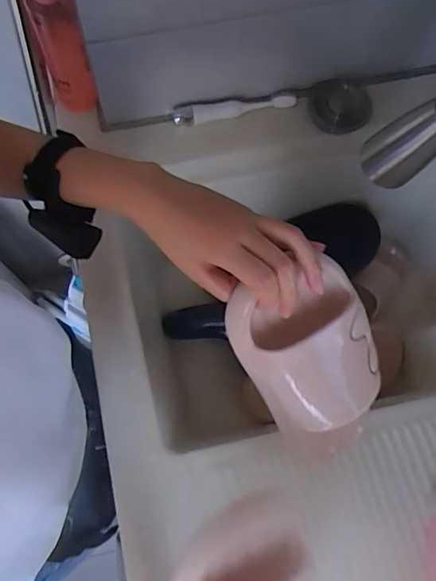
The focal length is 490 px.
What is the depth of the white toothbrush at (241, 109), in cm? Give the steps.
Edges: (173, 118), (295, 96)
Actual span across the line of sight ≈ 17.0 cm
Span in pixels = √((295 - 173)² + (118 - 96)²) = 124 px
Distance = focal length · actual span / span in pixels = 490 · 17.0 / 124 = 67.2 cm
